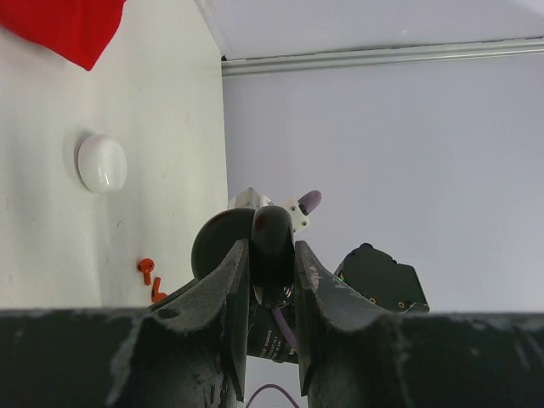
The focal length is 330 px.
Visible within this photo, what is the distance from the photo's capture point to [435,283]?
2.792 feet

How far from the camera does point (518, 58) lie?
2.758 feet

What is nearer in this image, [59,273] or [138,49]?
[59,273]

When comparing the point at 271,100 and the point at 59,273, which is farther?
the point at 271,100

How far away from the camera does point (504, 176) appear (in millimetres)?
843

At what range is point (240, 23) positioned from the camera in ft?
2.278

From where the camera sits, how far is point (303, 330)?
11.2 centimetres

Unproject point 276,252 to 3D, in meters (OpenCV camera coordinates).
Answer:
(0.000, 0.021, 0.139)

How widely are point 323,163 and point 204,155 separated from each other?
13.92 inches

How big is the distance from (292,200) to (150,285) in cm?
23.0

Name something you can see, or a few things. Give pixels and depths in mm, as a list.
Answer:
- dark rounded case (272, 234): 142 mm

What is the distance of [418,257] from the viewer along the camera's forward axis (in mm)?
853

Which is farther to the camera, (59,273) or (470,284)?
(470,284)

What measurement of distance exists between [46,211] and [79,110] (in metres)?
0.088

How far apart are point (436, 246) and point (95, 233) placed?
81.0 centimetres

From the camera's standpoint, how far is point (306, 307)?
0.100 m

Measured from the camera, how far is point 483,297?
845 mm

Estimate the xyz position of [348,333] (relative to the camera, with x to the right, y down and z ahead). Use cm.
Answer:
(1.1, 2.0, 5.2)
